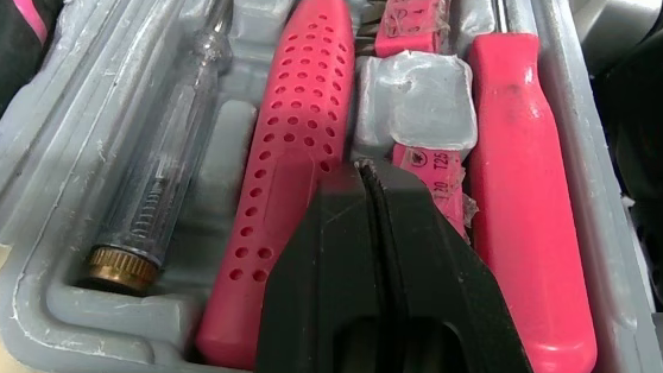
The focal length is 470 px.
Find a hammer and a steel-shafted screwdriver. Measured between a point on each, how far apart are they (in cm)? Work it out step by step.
Hammer: pixel (300, 134), depth ≈ 10.5 cm
Steel-shafted screwdriver: pixel (524, 231), depth ≈ 10.0 cm
Gap in the image plane ≈ 5.2 cm
Depth gap = 10.5 - 10.0 = 0.5 cm
Distance = √(gap in the image plane² + depth gap²) = √(5.2² + 0.5²) = 5.2 cm
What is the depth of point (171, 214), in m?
0.10
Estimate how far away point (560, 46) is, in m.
0.14
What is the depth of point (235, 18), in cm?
12.0
